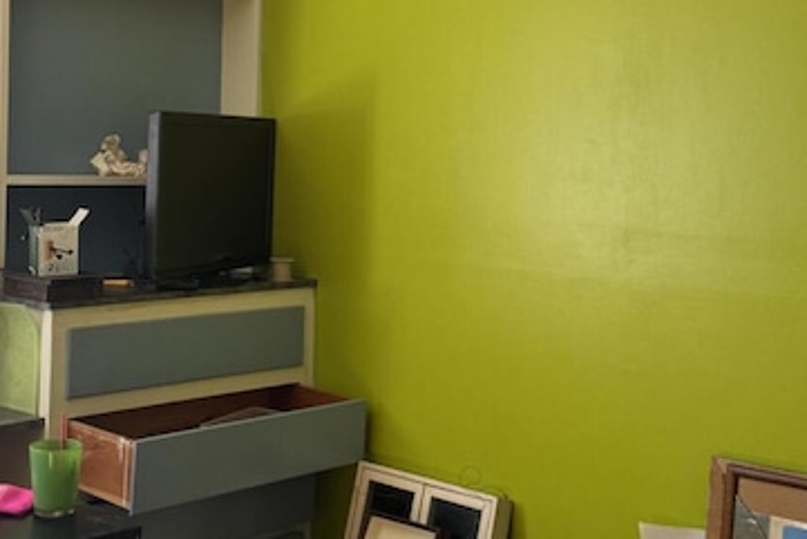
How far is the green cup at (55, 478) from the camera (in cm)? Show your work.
Edges: (54, 438), (54, 518)
Actual size ≈ 19.6 cm
Apparent size = 518 - 438 = 80 px
Focal length ≈ 1320 px
Depth = focal length × actual size / apparent size = 1320 × 19.6 / 80 = 323.4 cm
